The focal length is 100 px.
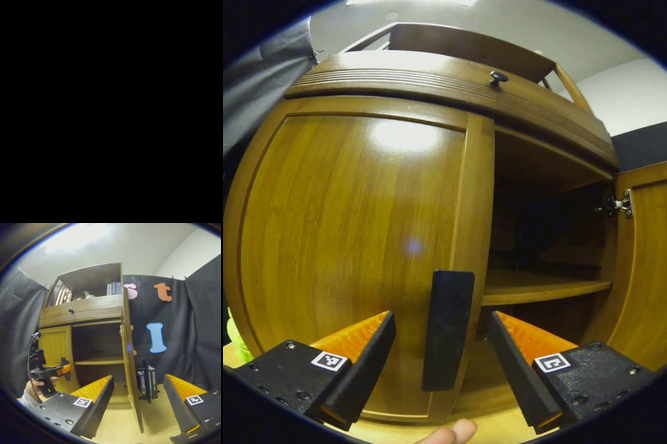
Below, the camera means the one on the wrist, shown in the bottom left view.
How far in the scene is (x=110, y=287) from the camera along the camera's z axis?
22.38 inches

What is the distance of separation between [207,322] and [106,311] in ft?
2.740

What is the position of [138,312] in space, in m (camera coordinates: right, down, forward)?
(0.187, -0.172, 0.656)

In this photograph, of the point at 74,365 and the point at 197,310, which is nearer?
the point at 74,365

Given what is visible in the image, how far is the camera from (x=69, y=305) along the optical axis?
0.460 m

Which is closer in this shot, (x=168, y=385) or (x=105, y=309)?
(x=168, y=385)

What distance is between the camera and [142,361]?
1.919 ft

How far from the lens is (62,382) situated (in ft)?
1.291

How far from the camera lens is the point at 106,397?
98mm

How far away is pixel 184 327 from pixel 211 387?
0.745m

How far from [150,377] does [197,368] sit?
0.540m

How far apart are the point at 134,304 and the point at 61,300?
0.532 metres

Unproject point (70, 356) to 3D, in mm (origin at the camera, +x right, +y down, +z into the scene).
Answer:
(-194, 115, 421)

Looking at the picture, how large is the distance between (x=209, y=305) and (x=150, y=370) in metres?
0.833

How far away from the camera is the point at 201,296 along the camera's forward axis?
0.577m

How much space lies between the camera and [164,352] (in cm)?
57.5

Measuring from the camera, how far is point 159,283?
694 mm

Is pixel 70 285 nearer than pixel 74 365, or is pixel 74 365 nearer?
pixel 74 365

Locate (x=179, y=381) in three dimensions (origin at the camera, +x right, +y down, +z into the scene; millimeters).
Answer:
(87, 75, 93)

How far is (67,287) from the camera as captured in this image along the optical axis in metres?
0.689

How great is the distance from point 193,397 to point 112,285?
672mm

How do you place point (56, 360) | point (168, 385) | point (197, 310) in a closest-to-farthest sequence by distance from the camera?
point (168, 385)
point (56, 360)
point (197, 310)

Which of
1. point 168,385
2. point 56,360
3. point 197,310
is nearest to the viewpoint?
point 168,385
